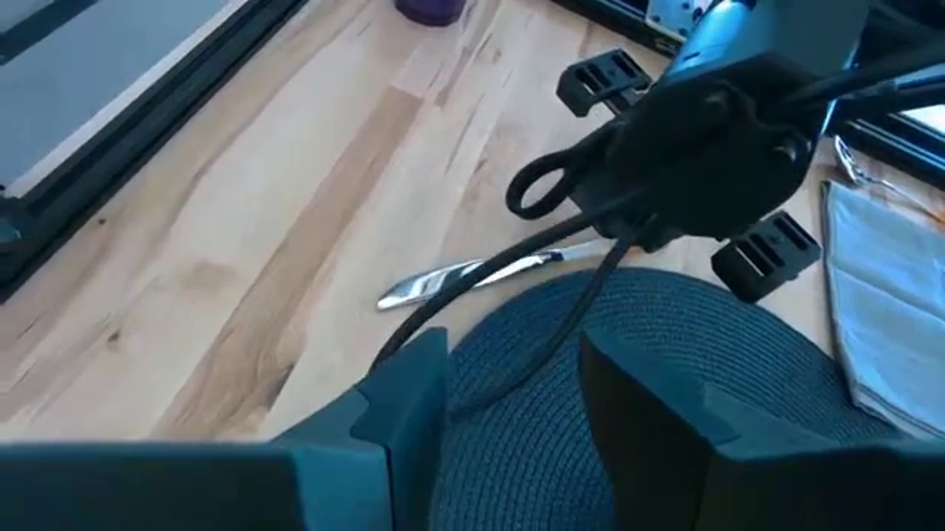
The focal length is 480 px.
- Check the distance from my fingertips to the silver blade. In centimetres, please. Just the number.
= 19
